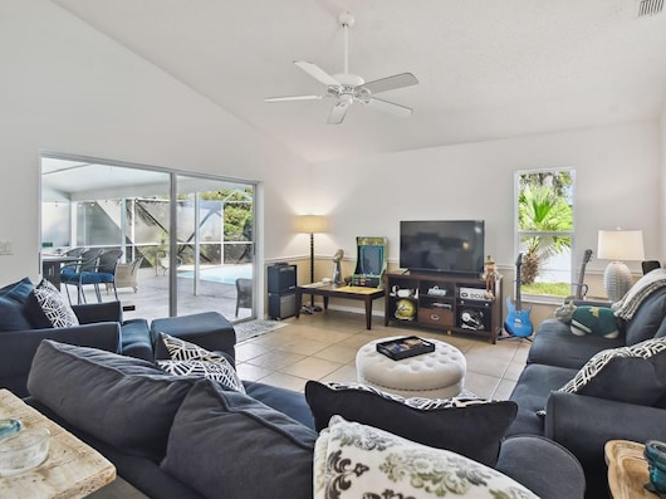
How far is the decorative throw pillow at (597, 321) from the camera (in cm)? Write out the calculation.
Opposite edges: (570, 318), (618, 324)
True span ≈ 36.2 cm
Apparent span = √((618 - 570)² + (324 - 318)²) = 48 px
Focal length ≈ 360 px
Depth = focal length × true span / apparent span = 360 × 36.2 / 48 = 271.5 cm
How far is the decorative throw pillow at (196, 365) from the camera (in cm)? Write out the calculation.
Opposite edges: (158, 361), (245, 392)
True span ≈ 39.7 cm
Apparent span = √((245 - 158)² + (392 - 361)²) = 92 px
Depth = focal length × true span / apparent span = 360 × 39.7 / 92 = 155.3 cm
